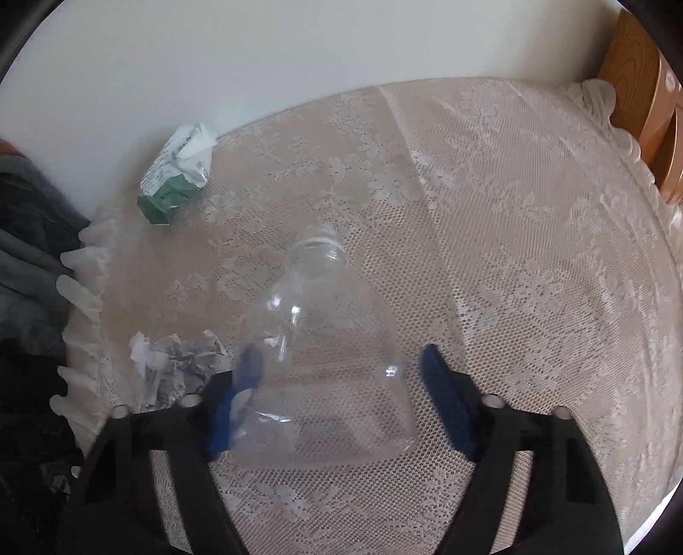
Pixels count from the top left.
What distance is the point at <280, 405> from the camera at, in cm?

12.9

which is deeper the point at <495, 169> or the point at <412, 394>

point at <495, 169>

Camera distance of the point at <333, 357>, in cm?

13.2

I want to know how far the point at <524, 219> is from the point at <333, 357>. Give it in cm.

14.8

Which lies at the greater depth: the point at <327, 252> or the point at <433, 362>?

point at <327, 252>

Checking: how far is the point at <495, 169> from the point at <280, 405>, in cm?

20.7

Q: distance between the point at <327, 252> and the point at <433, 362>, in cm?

8.3

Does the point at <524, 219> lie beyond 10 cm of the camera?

Yes

